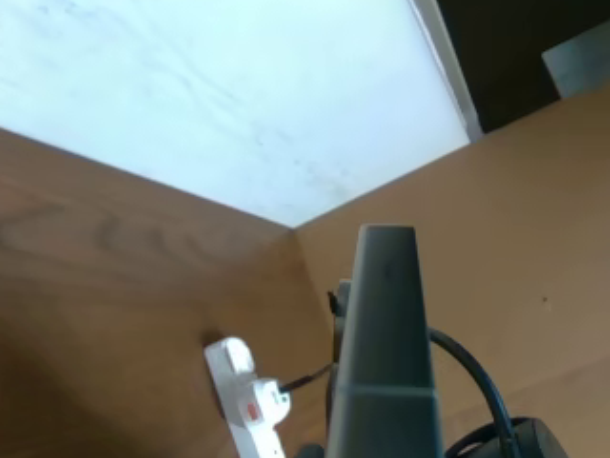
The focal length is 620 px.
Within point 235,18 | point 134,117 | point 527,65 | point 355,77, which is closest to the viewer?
point 235,18

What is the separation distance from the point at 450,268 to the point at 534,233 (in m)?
0.146

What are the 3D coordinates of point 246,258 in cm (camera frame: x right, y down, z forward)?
(-8.1, 4.3, 90.8)

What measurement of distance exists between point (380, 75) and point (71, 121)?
325mm

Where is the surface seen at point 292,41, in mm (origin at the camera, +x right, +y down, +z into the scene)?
(-10, -172, 581)

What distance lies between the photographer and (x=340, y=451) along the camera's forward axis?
0.072 meters

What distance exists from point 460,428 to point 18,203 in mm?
726

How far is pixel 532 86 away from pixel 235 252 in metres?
0.551

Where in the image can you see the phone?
[386,390]

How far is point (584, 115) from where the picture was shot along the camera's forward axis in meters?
0.951

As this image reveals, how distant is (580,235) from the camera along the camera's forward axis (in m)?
0.929

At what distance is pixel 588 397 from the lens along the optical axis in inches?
35.06

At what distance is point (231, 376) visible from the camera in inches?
26.64

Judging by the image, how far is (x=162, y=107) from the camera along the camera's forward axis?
616 millimetres

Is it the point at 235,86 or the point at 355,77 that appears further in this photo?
the point at 355,77

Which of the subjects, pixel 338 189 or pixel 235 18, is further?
pixel 338 189

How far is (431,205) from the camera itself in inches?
40.82

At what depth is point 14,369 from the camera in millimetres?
459
